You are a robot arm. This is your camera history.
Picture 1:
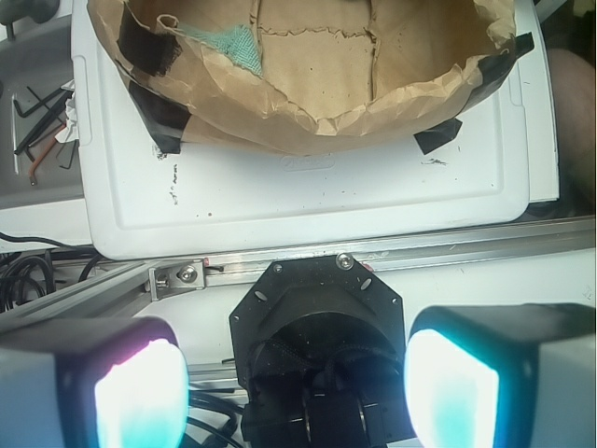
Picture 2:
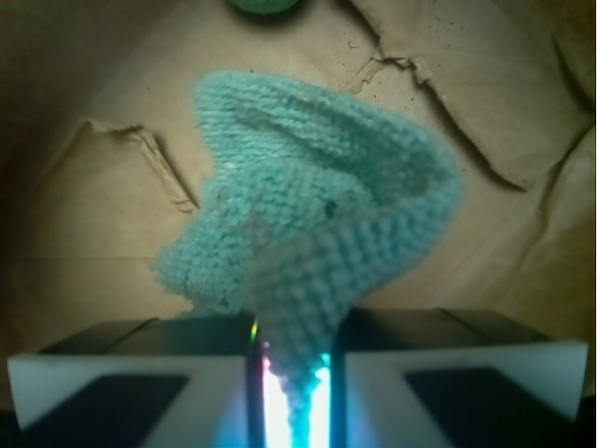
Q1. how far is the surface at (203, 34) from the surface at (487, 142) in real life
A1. Taking depth into account, the surface at (487, 142) and the surface at (203, 34) are 122 mm apart.

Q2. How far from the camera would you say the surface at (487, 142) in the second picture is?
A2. The surface at (487, 142) in the second picture has a depth from the camera of 117 mm.

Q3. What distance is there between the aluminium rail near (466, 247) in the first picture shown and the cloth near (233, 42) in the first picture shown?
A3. Between the aluminium rail near (466, 247) in the first picture shown and the cloth near (233, 42) in the first picture shown, the distance is 288 mm.

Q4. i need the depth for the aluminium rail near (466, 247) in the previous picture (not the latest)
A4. The estimated depth of the aluminium rail near (466, 247) in the previous picture (not the latest) from the camera is 288 mm.

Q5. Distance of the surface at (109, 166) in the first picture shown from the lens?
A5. From the lens, the surface at (109, 166) in the first picture shown is about 299 mm away.

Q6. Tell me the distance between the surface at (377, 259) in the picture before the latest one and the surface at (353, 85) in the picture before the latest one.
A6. The straight-line distance between the surface at (377, 259) in the picture before the latest one and the surface at (353, 85) in the picture before the latest one is 161 mm.

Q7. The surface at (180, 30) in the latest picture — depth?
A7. Measured from the camera, the surface at (180, 30) in the latest picture is 121 mm away.

